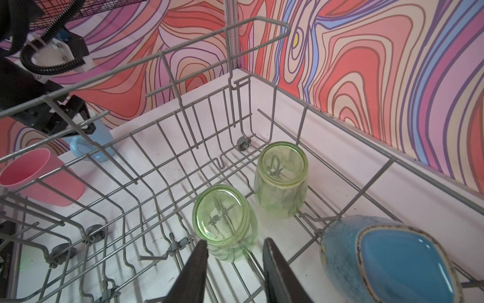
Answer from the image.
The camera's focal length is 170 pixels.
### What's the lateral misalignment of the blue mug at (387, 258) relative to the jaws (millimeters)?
104 to the right

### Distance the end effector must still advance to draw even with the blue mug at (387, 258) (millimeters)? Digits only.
7

